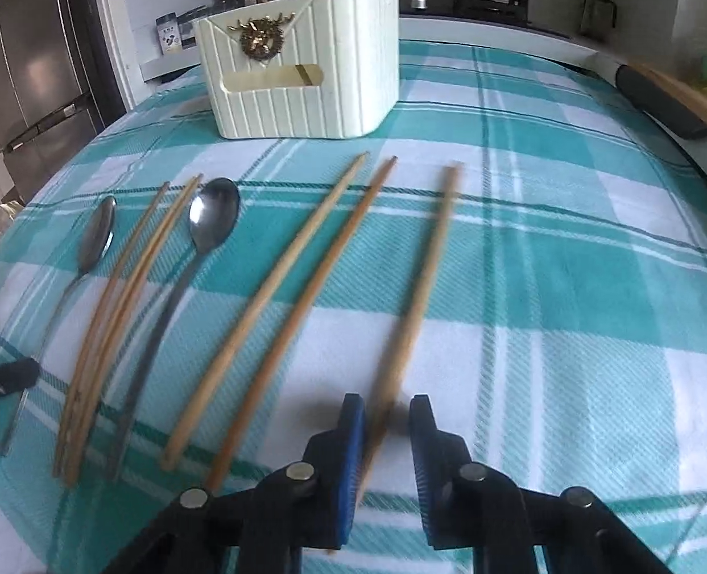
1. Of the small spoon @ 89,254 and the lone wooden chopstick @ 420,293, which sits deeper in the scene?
The small spoon.
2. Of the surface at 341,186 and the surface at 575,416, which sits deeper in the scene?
The surface at 341,186.
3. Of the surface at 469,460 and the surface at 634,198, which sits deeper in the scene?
The surface at 634,198.
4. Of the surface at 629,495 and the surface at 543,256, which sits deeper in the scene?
The surface at 543,256.
